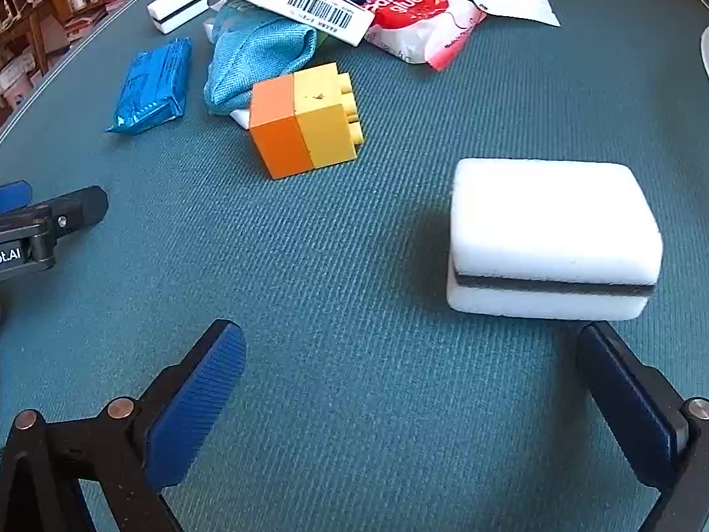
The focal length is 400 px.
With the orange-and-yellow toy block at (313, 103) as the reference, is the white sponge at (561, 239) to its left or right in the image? right
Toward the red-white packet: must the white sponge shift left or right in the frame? left
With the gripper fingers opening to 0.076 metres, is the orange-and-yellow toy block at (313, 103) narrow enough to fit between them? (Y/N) Y
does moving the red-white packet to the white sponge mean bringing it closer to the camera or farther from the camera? closer
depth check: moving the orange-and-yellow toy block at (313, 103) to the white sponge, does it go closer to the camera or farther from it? closer
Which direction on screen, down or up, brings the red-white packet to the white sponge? down
